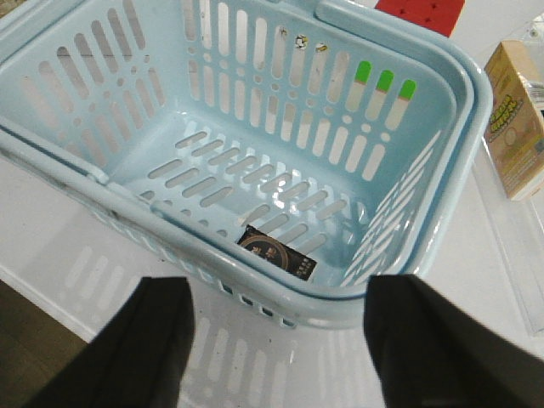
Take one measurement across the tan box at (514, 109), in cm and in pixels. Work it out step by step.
True size ≈ 17.2 cm
Edge pixels: (514, 41), (514, 199)
Size in pixels = 199 - 41 = 158 px
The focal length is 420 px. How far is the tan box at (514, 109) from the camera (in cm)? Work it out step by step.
Depth = focal length · true size / size in pixels = 420 · 17.2 / 158 = 45.7 cm
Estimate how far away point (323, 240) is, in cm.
41.1
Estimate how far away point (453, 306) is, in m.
0.091
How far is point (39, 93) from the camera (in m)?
0.317
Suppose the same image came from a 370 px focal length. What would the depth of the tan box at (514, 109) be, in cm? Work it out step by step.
Depth = focal length · true size / size in pixels = 370 · 17.2 / 158 = 40.3 cm
